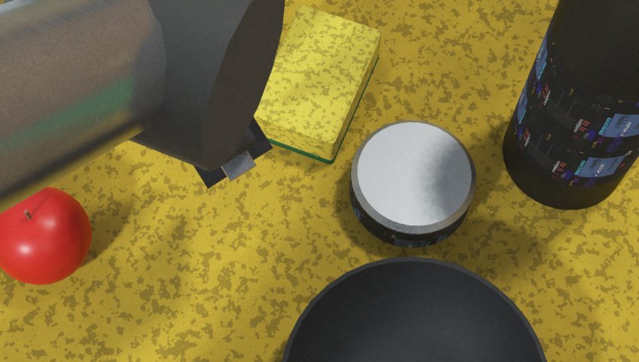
distance from camera to the can at (411, 183)? (Unit: centimetres) Number only.

66.5

The sponge at (317, 83) is less than 40 cm from camera, true? Write 1 for yes and 0 for no.

0

Guess how far the spot at pixel (228, 120) is from the lens. (Unit: centimetres) Number only.

36.8

If I'm looking through this camera, how far away is the spot at pixel (305, 93)? (Unit: centimetres) Number only.

69.1

